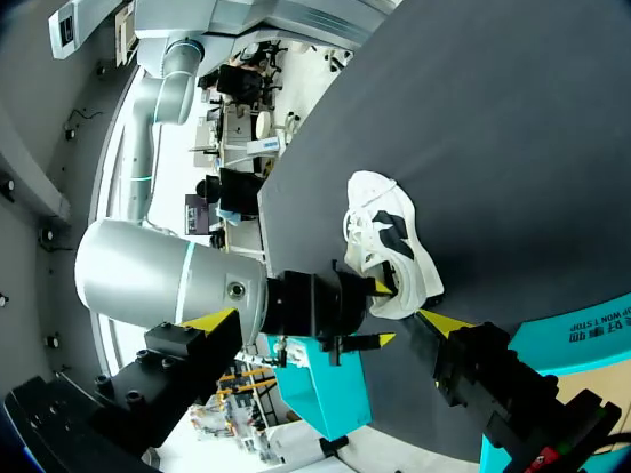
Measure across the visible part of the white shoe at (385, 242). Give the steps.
Actual size ≈ 12.8 cm
Opposite edges: (346, 257), (415, 231)
Size in pixels = √((415 - 346)² + (257 - 231)²) = 74 px
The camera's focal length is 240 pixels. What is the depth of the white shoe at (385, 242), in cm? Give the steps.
Distance from the camera = focal length × actual size / size in pixels = 240 × 12.8 / 74 = 41.5 cm
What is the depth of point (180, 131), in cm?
323.1
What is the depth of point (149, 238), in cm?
17.3
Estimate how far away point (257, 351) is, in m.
2.936
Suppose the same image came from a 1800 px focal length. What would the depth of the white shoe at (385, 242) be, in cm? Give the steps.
Distance from the camera = focal length × actual size / size in pixels = 1800 × 12.8 / 74 = 311.4 cm
